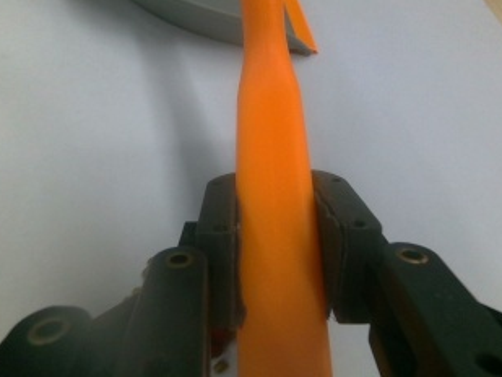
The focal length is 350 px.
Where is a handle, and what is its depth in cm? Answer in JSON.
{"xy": [275, 174], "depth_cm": 9.0}
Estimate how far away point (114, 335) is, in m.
0.062
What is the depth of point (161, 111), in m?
0.182
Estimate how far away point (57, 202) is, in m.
0.149
